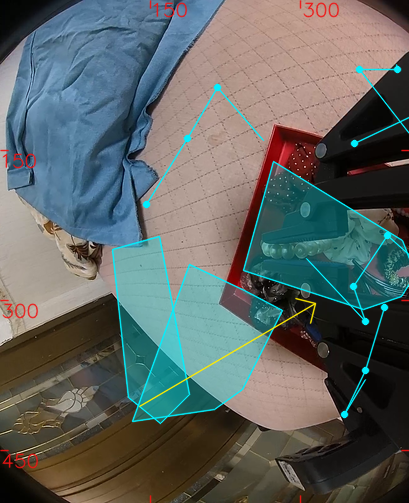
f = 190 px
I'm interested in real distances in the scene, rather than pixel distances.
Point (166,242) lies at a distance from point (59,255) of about 69 cm.
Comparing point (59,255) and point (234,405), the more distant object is point (59,255).
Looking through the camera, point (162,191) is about 33 cm away.
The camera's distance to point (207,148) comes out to 25 cm.
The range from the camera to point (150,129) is 31 cm.
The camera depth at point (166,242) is 36 cm.
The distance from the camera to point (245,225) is 21 cm.
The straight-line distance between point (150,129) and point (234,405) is 69 cm.
